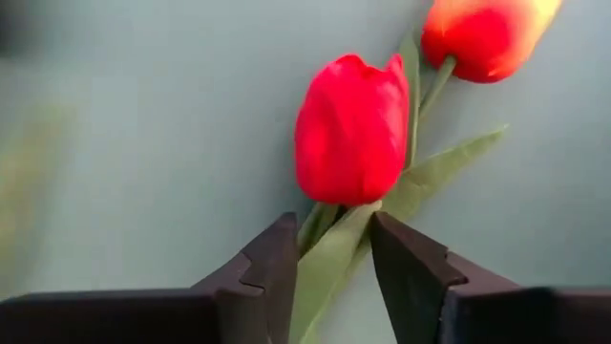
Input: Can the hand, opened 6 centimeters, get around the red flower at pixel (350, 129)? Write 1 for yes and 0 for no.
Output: 1
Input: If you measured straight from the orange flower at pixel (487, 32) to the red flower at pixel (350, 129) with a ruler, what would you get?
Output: Roughly 5.1 centimeters.
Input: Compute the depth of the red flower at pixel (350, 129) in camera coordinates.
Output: It's about 8.4 centimeters away.
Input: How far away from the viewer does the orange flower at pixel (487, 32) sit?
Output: Close to 9.1 centimeters.
